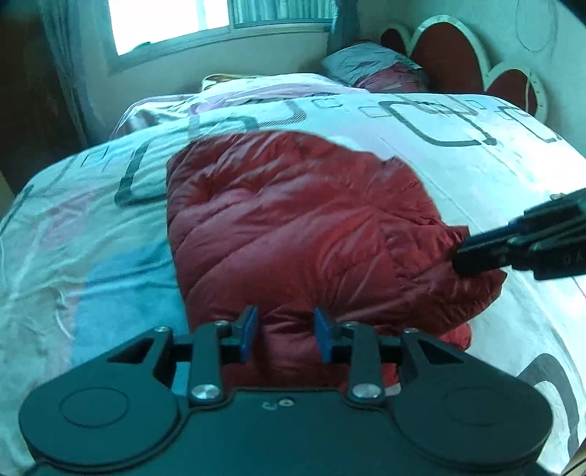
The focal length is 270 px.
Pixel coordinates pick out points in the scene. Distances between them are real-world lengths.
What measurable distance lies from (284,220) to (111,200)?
345 mm

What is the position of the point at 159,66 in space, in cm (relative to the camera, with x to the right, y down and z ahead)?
(-84.5, -119.6, 135.0)

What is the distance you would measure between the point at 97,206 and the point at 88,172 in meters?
0.164

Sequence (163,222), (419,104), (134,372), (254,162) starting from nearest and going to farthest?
(134,372)
(254,162)
(163,222)
(419,104)

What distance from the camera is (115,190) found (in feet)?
1.255

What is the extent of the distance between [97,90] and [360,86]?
166.9 centimetres

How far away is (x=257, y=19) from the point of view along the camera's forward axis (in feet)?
4.610

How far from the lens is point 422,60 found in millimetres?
1329

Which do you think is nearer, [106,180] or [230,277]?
[230,277]

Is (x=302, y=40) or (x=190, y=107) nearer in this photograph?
(x=190, y=107)

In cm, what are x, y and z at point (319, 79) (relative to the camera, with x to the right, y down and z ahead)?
(10.7, -60.0, 83.0)

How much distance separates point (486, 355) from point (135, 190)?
500 mm

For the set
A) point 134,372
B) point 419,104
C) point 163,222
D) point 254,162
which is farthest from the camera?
point 419,104

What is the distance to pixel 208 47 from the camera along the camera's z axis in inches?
54.74

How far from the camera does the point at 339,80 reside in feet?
4.684

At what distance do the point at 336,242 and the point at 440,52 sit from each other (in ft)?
5.992

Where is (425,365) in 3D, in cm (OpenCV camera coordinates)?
(4.0, 3.4, 6.8)

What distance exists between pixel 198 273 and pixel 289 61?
2000mm

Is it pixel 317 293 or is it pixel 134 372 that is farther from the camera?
pixel 317 293

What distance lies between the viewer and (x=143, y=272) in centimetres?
26.9

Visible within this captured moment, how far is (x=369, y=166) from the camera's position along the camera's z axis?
224 mm

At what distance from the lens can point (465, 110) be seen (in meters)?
0.618

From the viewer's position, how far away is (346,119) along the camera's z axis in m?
0.528
